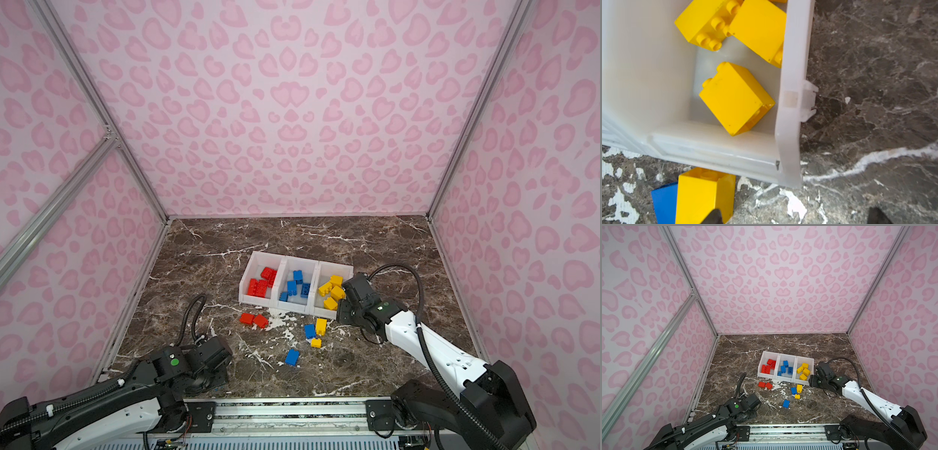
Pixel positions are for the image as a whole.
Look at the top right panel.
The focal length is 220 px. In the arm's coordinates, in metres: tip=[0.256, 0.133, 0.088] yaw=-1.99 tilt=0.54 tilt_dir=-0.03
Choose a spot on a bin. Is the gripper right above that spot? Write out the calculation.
Bin: at (791, 71)
Where the gripper would land: (814, 167)
Offset right in the image ~ 0.000 m
Offset up in the image ~ 0.061 m
Image right, in the arm's axes = (cos(yaw), sin(yaw)) = (cos(-1.99), sin(-1.99)) = (-0.407, -0.913)
Image up, in the arm's axes = (-sin(yaw), cos(yaw)) = (0.913, -0.407)
Move = offset right * image right + offset up * image up = 0.000 * (-0.407, -0.913) + 0.061 * (0.913, -0.407) = (0.056, -0.025) m
New position = tip + move = (0.256, 0.133) + (0.056, -0.025) = (0.312, 0.108) m
Distance to move = sqrt(0.056**2 + (-0.025)**2) = 0.061 m
Lined up (within 0.02 m)? 0.061 >= 0.02, so no
